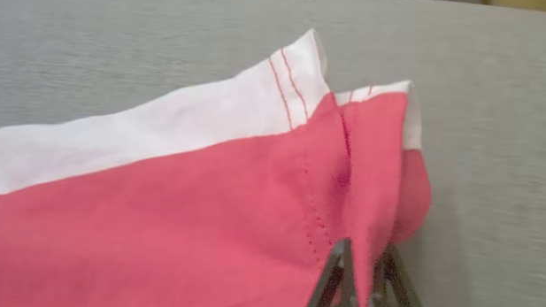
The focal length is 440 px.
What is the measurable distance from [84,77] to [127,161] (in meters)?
0.05

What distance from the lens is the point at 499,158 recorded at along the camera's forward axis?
0.17 meters

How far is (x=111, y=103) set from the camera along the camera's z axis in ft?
0.65

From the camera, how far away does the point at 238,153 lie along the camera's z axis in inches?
6.87

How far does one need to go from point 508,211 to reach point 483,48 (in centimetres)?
10.1

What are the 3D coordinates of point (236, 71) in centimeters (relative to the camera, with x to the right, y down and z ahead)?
(-1.5, -3.6, 20.7)

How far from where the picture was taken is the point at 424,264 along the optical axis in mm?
140

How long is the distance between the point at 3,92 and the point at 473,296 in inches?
7.89

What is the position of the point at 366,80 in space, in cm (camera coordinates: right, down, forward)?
(4.2, -3.3, 19.8)

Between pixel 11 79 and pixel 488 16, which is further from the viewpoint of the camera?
pixel 488 16

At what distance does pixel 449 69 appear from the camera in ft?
0.67

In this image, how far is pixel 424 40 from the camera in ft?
0.73

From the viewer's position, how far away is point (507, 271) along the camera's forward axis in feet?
0.45

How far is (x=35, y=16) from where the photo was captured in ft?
0.78

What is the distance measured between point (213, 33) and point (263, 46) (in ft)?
0.08

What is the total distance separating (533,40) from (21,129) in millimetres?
243

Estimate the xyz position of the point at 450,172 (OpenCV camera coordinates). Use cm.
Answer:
(7.0, 0.7, 16.4)

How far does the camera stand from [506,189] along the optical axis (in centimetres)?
15.8

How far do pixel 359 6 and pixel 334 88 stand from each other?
0.244 ft
